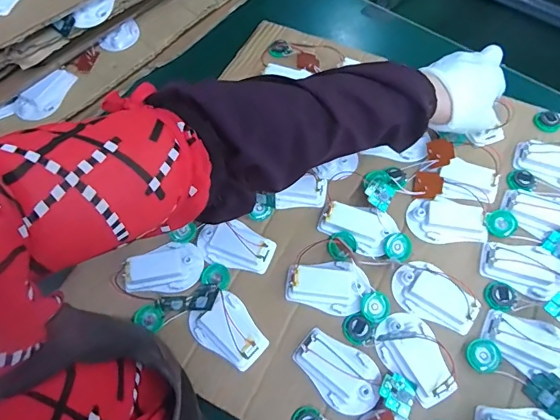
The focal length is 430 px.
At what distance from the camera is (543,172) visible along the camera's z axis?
464mm

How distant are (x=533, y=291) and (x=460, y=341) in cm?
8.6

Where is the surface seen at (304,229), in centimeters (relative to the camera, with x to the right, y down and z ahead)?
(2.6, 2.1, 45.7)

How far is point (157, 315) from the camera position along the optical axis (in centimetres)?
41.3

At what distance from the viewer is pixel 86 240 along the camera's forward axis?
0.245m

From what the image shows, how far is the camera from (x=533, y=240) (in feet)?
1.421

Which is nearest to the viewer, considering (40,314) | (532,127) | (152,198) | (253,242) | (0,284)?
(0,284)

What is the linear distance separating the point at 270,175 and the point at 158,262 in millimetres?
171

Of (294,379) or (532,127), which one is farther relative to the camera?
(532,127)

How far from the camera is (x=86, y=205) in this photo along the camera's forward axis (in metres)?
0.234

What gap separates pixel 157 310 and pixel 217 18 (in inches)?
16.55

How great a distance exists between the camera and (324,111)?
33.6 cm

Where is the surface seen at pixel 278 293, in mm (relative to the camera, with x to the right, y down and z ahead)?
(-1, 82, 427)

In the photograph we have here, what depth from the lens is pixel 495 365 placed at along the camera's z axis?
38.1 cm

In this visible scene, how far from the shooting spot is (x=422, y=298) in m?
0.410

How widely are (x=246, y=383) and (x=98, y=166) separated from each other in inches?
9.71

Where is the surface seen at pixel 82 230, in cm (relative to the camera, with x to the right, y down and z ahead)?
(-10.9, 1.2, 23.9)

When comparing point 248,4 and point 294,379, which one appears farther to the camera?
point 248,4

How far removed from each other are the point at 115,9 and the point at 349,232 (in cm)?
35.8

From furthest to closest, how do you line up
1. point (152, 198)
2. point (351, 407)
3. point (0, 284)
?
1. point (351, 407)
2. point (152, 198)
3. point (0, 284)

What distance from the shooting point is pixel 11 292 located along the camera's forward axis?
0.207m

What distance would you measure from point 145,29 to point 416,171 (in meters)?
0.389
